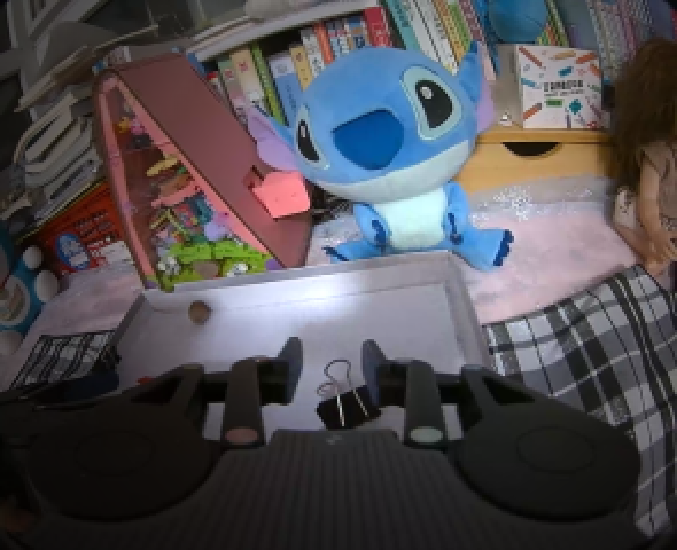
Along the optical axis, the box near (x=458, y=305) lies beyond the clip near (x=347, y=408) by 3.4 cm.
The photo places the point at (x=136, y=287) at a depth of 35.1 cm.
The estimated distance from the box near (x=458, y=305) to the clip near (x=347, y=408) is 10.0 cm.
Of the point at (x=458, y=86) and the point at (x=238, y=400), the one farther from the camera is the point at (x=458, y=86).
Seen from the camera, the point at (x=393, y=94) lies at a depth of 17.4 cm.
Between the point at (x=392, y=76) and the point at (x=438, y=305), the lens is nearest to the point at (x=392, y=76).
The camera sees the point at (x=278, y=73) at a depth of 30.9 cm.
